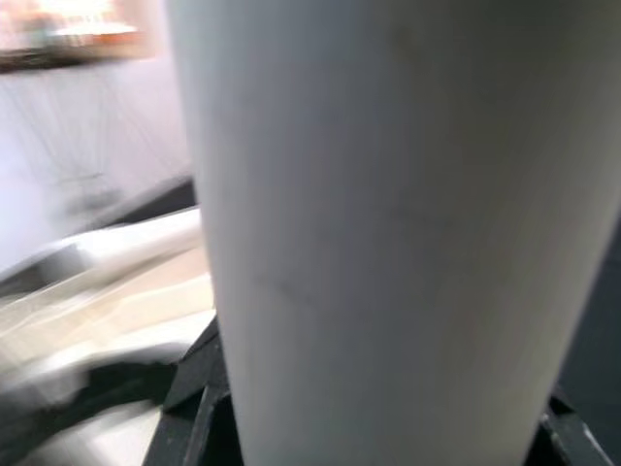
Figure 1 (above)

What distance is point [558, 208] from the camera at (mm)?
45 mm
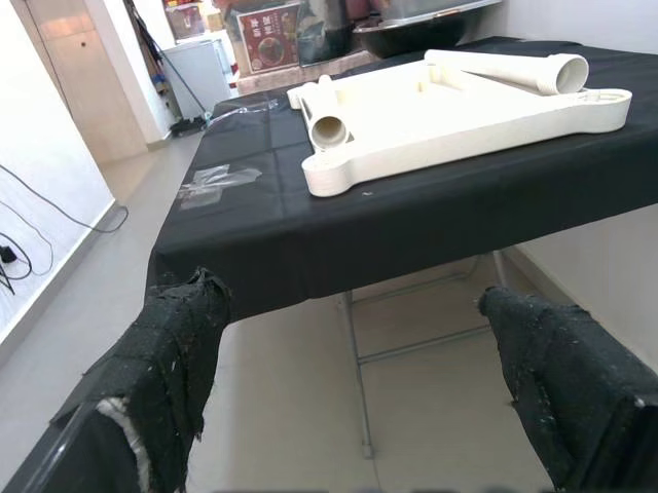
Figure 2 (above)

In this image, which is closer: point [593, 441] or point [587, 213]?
point [593, 441]
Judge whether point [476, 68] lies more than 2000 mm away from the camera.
nope
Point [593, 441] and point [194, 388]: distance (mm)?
68 mm
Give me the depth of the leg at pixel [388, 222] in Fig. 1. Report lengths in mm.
45 mm
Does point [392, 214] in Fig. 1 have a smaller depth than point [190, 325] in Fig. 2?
yep
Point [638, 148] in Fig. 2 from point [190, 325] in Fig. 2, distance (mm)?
566 mm
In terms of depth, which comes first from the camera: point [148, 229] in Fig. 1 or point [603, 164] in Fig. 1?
point [603, 164] in Fig. 1
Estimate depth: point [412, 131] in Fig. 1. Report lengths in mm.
41 mm
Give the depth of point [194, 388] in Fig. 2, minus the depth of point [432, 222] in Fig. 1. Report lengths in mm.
33 mm
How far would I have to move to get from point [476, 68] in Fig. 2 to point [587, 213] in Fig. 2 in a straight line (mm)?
361 mm
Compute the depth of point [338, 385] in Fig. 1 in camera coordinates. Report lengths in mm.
56 mm
